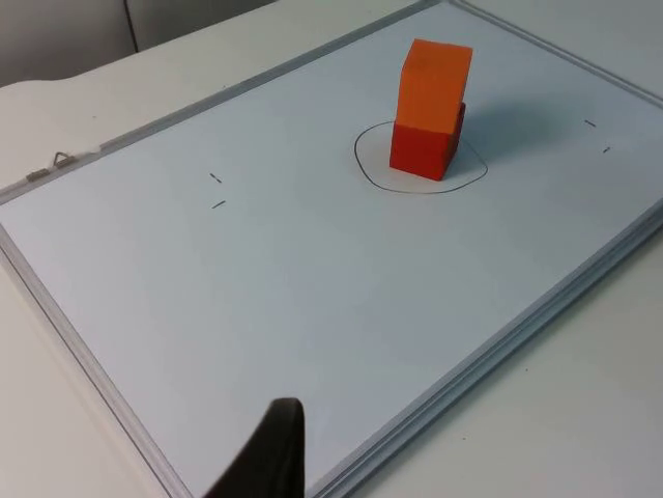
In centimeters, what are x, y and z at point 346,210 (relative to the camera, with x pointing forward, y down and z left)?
(54.4, -4.3, -1.0)

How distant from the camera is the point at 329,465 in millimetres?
396

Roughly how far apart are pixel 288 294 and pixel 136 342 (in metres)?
0.115

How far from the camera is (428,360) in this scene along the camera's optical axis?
0.446 metres

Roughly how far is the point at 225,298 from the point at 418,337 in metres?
0.148

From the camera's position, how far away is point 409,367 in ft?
1.452

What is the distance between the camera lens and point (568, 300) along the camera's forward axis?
0.483 meters

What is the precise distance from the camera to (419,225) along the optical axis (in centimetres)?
53.2

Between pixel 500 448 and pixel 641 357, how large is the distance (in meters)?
0.129

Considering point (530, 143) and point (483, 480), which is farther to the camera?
point (530, 143)

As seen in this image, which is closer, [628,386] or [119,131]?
[628,386]

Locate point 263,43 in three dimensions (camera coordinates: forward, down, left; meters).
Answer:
(0.739, -0.251, 0.082)

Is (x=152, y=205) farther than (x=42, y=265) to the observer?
Yes

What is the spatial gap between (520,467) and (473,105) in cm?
37.7

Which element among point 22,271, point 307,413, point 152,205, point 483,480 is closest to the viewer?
point 483,480

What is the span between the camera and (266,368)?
44.2 cm

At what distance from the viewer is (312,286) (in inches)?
19.27

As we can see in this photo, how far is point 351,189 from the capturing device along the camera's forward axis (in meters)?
0.560

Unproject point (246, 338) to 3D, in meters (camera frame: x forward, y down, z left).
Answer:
(0.458, 0.057, 0.064)

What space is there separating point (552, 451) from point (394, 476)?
102mm

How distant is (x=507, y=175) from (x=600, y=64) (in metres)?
0.236

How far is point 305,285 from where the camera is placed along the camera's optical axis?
490 millimetres

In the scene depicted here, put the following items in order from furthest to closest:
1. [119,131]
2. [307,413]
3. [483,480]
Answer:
[119,131] → [307,413] → [483,480]
